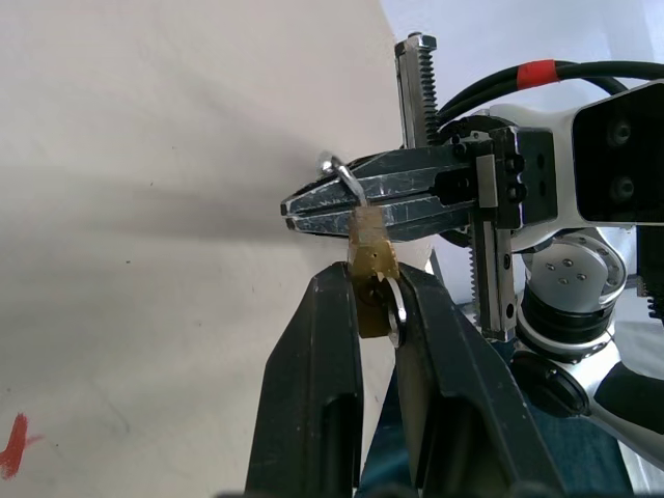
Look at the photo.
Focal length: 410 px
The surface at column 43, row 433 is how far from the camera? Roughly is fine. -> I'd say 12 centimeters.
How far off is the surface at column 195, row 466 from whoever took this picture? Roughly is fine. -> 16 centimeters or so.
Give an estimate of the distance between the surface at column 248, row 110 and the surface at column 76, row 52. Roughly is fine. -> Roughly 10 centimeters in a straight line.
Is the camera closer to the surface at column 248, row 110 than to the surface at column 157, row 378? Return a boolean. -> False
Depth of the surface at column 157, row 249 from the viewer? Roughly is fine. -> I'd estimate 17 centimeters.
